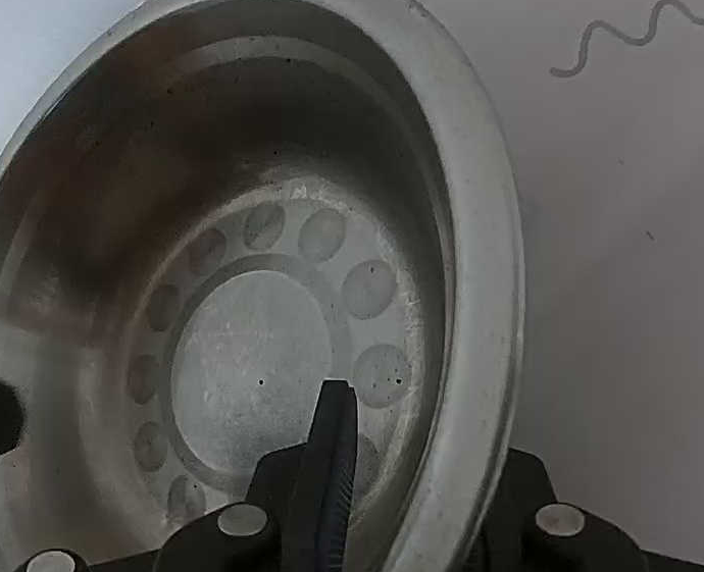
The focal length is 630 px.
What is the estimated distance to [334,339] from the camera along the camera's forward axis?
0.156m

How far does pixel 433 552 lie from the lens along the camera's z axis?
0.080 m

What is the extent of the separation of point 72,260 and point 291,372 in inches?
3.09

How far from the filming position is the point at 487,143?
0.092 metres

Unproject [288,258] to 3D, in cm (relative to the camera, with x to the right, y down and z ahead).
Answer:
(-1.7, -0.7, 16.9)

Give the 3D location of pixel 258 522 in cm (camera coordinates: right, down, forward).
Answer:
(-1.4, 3.5, 8.7)

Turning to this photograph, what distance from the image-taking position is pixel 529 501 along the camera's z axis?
0.293ft

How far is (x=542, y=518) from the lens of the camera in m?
0.081

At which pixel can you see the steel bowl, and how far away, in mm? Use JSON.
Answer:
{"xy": [230, 338], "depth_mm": 173}

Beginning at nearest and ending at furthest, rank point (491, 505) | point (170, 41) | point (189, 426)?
point (491, 505)
point (170, 41)
point (189, 426)

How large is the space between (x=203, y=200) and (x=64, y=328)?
0.200 ft

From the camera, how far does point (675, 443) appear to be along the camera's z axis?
0.344 feet

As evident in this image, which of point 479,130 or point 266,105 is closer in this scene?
point 479,130

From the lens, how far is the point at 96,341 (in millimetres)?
187

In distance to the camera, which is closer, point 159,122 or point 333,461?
point 333,461

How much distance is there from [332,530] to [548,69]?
0.114m

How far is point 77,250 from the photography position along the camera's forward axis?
179 mm

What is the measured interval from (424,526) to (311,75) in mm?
99
